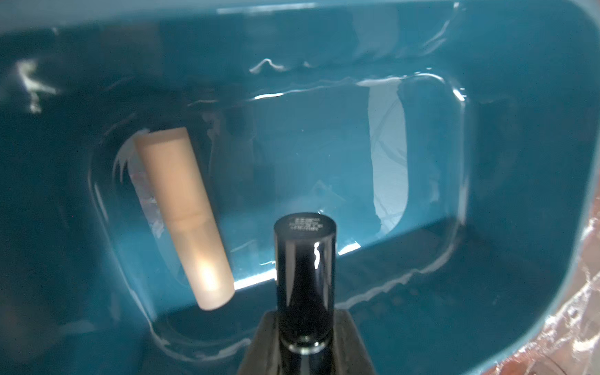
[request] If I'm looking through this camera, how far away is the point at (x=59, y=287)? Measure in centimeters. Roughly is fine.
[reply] The point at (x=59, y=287) sits about 9 cm away.
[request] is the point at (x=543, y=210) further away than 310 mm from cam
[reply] no
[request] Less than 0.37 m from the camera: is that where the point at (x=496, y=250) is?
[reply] yes
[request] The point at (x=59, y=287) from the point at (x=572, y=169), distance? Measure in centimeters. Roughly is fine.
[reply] It's about 23 cm.
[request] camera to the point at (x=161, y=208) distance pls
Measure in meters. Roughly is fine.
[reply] I'd say 0.10 m.
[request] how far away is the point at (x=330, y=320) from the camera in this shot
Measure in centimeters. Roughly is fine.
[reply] The camera is 8 cm from the point at (x=330, y=320).
